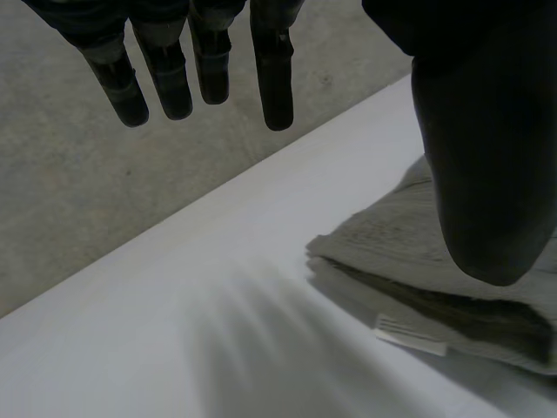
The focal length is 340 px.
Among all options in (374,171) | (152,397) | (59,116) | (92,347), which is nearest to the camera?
(152,397)

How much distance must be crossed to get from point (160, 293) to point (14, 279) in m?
0.311

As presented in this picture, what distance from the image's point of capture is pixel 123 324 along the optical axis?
1.192 feet

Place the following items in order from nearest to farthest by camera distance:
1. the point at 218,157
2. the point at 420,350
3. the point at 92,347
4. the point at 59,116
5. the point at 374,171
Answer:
the point at 420,350
the point at 92,347
the point at 374,171
the point at 59,116
the point at 218,157

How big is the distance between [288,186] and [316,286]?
22.5 centimetres

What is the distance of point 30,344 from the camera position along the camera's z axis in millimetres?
411

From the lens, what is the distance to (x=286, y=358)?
0.774 feet

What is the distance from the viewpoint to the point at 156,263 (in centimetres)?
46.1

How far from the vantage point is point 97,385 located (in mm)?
294

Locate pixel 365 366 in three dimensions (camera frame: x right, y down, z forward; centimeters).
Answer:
(5.4, 9.6, 21.1)

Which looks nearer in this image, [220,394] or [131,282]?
[220,394]

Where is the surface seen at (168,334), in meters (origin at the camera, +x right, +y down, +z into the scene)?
(-0.103, 0.114, 0.315)

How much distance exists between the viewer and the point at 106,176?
55.4 centimetres

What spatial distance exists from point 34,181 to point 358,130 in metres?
0.518

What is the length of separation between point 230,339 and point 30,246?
1.417 ft

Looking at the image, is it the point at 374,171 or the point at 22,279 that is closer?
the point at 374,171

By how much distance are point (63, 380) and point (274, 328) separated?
0.724ft

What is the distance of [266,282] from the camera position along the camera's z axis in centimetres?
31.9

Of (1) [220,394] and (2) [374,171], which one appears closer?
(1) [220,394]

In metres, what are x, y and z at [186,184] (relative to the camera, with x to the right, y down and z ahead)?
(-0.166, -0.050, 0.613)

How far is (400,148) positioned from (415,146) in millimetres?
19

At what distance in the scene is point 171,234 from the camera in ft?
1.738

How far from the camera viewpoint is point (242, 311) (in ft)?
0.983
